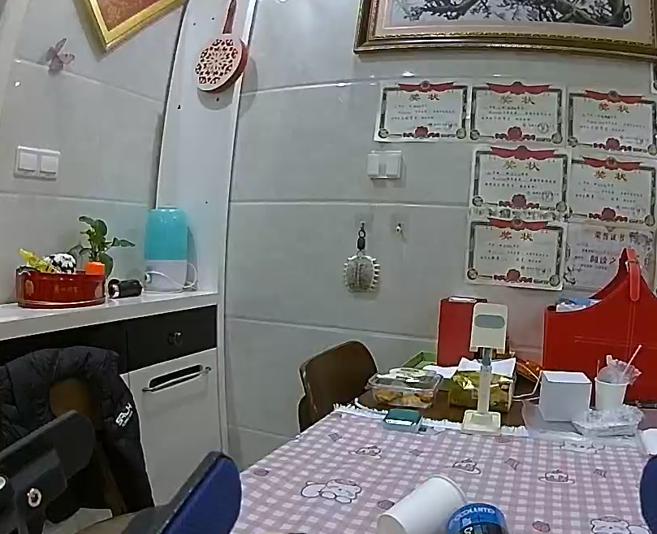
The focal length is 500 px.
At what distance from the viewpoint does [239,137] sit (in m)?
1.736

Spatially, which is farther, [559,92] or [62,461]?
[559,92]

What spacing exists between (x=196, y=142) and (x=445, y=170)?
0.918m

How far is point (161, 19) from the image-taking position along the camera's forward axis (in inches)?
68.56

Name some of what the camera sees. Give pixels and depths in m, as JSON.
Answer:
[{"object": "white paper cup", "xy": [418, 514], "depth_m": 0.481}]

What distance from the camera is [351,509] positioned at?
0.586 metres

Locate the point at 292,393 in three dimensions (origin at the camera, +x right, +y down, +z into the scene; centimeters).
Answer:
(-12.7, 41.8, 164.6)

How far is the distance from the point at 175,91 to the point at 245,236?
0.677 metres

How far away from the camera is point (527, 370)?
3.956 feet

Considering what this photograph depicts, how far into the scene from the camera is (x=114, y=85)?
1600 mm

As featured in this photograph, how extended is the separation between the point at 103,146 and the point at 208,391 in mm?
922

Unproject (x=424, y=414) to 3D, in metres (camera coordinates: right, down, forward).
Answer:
(0.188, 0.296, 0.965)

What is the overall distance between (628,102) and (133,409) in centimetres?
155.5

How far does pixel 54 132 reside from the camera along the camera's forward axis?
1399 mm

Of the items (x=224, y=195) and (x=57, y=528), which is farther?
(x=224, y=195)

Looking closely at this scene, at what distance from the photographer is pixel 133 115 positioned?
67.40 inches

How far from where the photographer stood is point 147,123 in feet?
5.835

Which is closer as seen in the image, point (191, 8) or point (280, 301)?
point (280, 301)
